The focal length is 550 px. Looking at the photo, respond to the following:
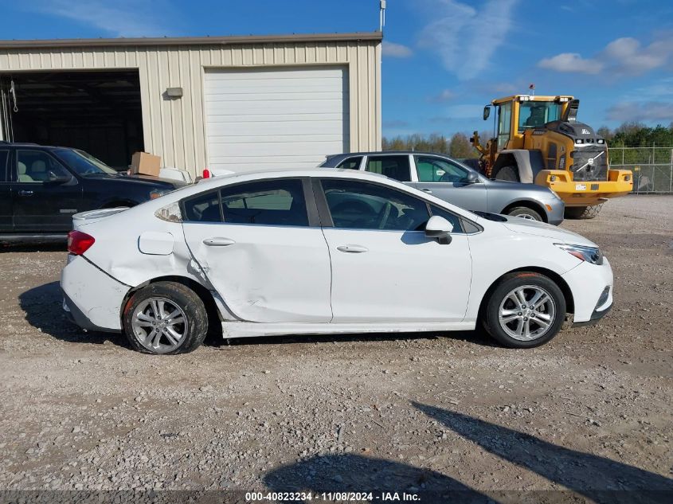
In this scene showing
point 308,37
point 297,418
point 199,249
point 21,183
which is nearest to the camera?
point 297,418

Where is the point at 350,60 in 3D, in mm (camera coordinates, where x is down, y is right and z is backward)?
(-4707, 332, -13508)

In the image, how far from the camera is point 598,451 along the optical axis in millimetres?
3174

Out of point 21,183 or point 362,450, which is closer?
point 362,450

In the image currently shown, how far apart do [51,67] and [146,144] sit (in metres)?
2.98

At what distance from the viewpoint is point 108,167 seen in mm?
10602

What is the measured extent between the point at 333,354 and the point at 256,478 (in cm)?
185

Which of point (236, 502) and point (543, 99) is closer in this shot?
point (236, 502)

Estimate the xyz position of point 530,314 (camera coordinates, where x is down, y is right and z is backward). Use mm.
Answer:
(544, 1673, -4762)

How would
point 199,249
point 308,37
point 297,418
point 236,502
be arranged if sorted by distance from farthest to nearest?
1. point 308,37
2. point 199,249
3. point 297,418
4. point 236,502

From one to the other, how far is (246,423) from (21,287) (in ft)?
16.6

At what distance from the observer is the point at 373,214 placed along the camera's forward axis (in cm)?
475

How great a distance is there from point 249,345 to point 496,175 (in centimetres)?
1149

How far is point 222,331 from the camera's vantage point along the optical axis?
15.4 feet

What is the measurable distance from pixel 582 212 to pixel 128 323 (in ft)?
42.8

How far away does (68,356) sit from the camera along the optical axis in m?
4.72

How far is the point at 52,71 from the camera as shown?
13.9 meters

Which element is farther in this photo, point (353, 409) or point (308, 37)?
point (308, 37)

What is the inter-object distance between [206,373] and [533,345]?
9.14 ft

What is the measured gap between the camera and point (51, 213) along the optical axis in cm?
908

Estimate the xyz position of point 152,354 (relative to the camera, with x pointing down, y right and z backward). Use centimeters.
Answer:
(88, -157, -470)

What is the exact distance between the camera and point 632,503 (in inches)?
107

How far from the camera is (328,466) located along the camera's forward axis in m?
3.05
